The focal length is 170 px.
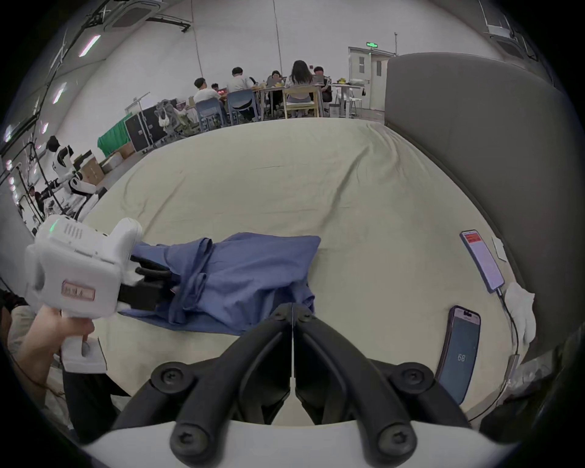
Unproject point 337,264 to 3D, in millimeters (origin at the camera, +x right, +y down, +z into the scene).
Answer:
(74, 50, 279)

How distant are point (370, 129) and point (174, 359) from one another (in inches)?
46.31

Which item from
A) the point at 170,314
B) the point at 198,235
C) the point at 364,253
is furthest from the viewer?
the point at 198,235

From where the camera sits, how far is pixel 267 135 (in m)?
0.792

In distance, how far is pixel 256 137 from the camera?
792 millimetres

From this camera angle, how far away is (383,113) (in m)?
4.141

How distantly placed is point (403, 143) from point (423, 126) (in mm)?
139

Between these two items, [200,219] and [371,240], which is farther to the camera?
[200,219]

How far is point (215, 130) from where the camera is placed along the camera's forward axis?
1103 millimetres

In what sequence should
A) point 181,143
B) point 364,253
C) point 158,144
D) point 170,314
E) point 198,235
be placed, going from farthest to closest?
point 158,144, point 181,143, point 198,235, point 364,253, point 170,314

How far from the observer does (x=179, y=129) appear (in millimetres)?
2937

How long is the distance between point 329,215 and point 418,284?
0.221 m

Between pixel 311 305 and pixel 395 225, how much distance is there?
9.61 inches

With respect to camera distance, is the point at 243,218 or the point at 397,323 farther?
the point at 243,218

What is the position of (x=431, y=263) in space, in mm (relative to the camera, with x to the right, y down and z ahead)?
(261, 55, 256)

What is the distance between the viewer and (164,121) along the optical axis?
8.110 ft

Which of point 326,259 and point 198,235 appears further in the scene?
point 198,235

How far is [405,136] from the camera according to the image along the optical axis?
73.7 cm

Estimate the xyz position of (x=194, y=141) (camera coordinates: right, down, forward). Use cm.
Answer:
(-68.2, -65.1, 97.6)

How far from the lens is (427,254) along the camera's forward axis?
0.887 feet

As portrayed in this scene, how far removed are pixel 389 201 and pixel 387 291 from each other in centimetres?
23.6

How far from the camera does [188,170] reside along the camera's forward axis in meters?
0.604

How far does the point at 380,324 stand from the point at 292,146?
0.657 meters
